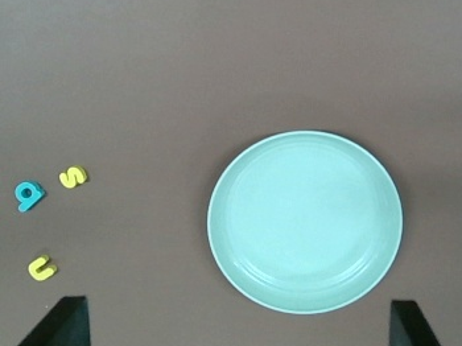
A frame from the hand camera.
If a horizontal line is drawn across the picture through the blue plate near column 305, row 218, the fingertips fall below it.
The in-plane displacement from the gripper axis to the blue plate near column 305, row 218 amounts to 4.4cm to the right and 8.2cm down.
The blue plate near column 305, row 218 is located 37.9cm from the end effector's fingertips.
